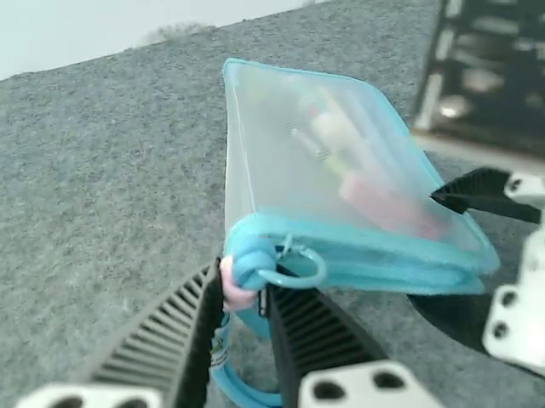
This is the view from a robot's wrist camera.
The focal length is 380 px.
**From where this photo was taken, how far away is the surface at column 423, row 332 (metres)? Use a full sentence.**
From where the picture was taken, the surface at column 423, row 332 is about 0.196 metres away.

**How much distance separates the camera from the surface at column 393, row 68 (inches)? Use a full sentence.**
The surface at column 393, row 68 appears at a camera distance of 13.5 inches.

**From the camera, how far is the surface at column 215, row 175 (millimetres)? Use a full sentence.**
Seen from the camera, the surface at column 215, row 175 lies at a depth of 276 millimetres.

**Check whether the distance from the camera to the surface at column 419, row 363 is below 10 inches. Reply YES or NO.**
YES.

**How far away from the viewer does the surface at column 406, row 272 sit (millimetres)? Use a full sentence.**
The surface at column 406, row 272 has a depth from the camera of 157 millimetres.

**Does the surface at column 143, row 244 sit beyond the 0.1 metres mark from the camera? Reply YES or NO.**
YES.

